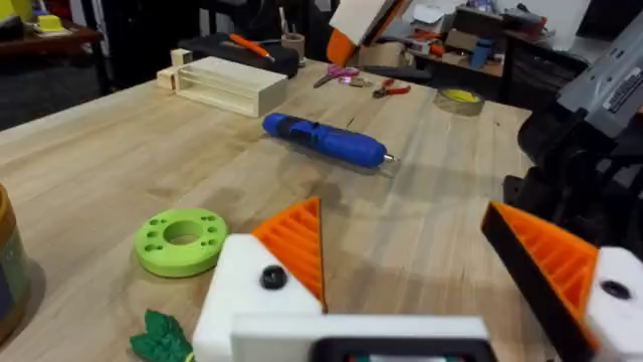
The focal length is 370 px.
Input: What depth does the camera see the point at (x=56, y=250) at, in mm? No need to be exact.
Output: 357
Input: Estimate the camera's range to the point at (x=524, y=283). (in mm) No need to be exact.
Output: 168
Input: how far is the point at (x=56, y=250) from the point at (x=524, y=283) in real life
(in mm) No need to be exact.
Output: 398
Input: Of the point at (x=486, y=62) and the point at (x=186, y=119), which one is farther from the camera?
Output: point at (x=486, y=62)
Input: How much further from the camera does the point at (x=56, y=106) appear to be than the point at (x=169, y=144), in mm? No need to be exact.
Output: 1935
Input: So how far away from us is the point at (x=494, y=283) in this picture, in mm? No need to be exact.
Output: 387
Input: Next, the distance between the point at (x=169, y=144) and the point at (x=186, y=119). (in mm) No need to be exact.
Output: 91
